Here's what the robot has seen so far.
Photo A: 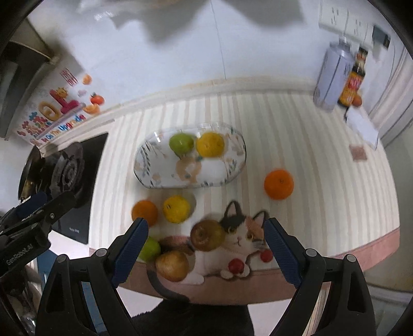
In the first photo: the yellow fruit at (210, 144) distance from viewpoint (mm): 321
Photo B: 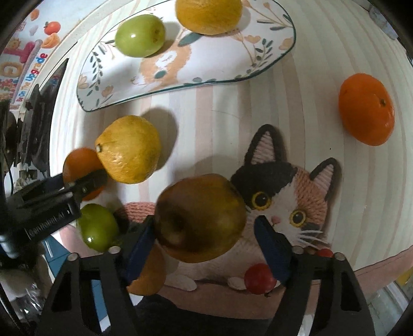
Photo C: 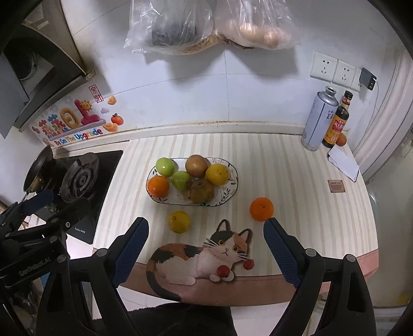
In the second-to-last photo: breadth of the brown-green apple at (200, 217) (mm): 61
